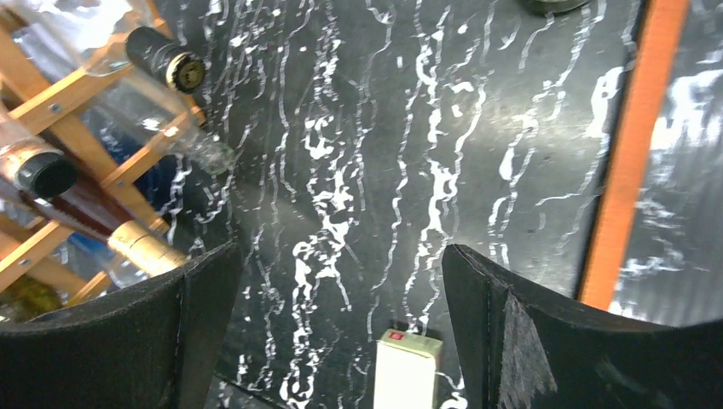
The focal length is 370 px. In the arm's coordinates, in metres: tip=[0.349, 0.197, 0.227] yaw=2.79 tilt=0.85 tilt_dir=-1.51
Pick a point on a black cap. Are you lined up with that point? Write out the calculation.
Black cap: at (46, 175)
Spot straight below the gripper: (444, 202)
Offset right in the image ≈ -0.195 m
Offset up in the image ≈ 0.031 m
Image right, in the arm's axes = (cos(yaw), sin(yaw)) = (cos(2.79), sin(2.79)) = (-0.939, 0.344)
Image up, in the arm's axes = (-sin(yaw), cos(yaw)) = (-0.344, -0.939)
Move = offset right × image right + offset up × image up = -0.195 × (-0.939, 0.344) + 0.031 × (-0.344, -0.939) = (0.172, -0.096) m
Target = tip + move = (0.349, 0.197) + (0.172, -0.096) = (0.521, 0.101) m
Distance to move = √(0.172² + (-0.096)²) = 0.197 m
Lined up (within 0.02 m)? 0.197 ≥ 0.02, so no
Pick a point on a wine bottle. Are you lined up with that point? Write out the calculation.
Wine bottle: at (139, 106)
Spot straight below the gripper: (444, 202)
Offset right in the image ≈ -0.269 m
Offset up in the image ≈ 0.093 m
Image right, in the arm's axes = (cos(yaw), sin(yaw)) = (cos(2.79), sin(2.79)) = (-0.939, 0.344)
Image up, in the arm's axes = (-sin(yaw), cos(yaw)) = (-0.344, -0.939)
Move = offset right × image right + offset up × image up = -0.269 × (-0.939, 0.344) + 0.093 × (-0.344, -0.939) = (0.221, -0.180) m
Target = tip + move = (0.349, 0.197) + (0.221, -0.180) = (0.570, 0.017) m
Distance to move = √(0.221² + (-0.180)²) = 0.285 m
Lined up (within 0.02 m)? 0.285 ≥ 0.02, so no
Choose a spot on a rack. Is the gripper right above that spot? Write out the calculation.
Rack: at (49, 102)
Spot straight below the gripper: (444, 202)
Offset right in the image ≈ -0.269 m
Offset up in the image ≈ 0.085 m
Image right, in the arm's axes = (cos(yaw), sin(yaw)) = (cos(2.79), sin(2.79)) = (-0.939, 0.344)
Image up, in the arm's axes = (-sin(yaw), cos(yaw)) = (-0.344, -0.939)
Move = offset right × image right + offset up × image up = -0.269 × (-0.939, 0.344) + 0.085 × (-0.344, -0.939) = (0.223, -0.172) m
Target = tip + move = (0.349, 0.197) + (0.223, -0.172) = (0.572, 0.025) m
Distance to move = √(0.223² + (-0.172)²) = 0.282 m
Lined up (within 0.02 m)? 0.282 ≥ 0.02, so no
